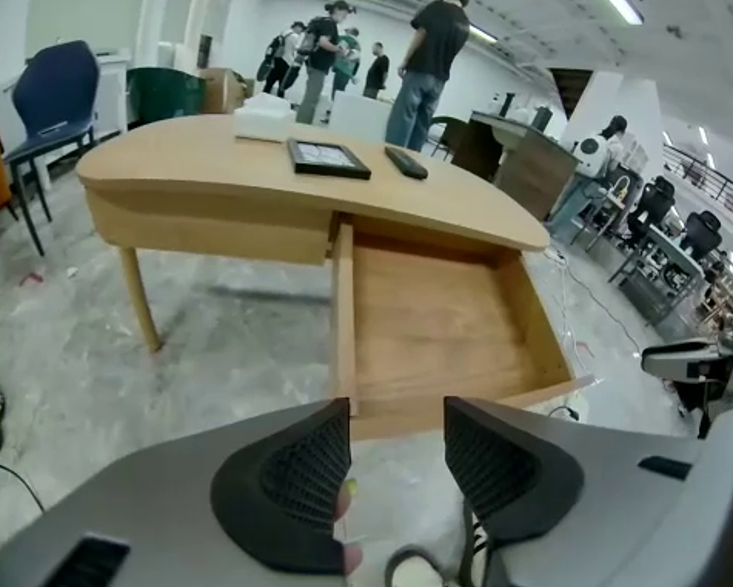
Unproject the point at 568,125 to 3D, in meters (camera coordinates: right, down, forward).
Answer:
(3.206, -2.759, 2.382)

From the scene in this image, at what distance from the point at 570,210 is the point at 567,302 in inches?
68.92

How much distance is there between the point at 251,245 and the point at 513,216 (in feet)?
1.660

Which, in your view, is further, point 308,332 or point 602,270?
point 602,270

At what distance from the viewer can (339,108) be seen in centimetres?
166.4

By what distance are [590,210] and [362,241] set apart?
3.440 m

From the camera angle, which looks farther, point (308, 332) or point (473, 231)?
point (308, 332)

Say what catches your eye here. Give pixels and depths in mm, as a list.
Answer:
- drawer (433, 327): 327 mm
- table (240, 168): 267 mm
- remote (407, 164): 392 mm

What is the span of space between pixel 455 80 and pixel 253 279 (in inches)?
216.76

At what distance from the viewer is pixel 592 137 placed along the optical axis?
6.572 feet

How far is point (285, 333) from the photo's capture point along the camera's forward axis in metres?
0.625

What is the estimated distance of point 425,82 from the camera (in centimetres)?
138.7

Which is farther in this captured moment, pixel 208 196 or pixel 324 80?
pixel 324 80

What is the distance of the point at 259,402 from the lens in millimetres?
484

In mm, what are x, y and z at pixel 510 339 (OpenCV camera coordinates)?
(242, 82, 346)

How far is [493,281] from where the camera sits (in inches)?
16.24

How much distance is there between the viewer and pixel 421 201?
0.320 metres

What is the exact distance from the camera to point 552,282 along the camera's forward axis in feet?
4.120
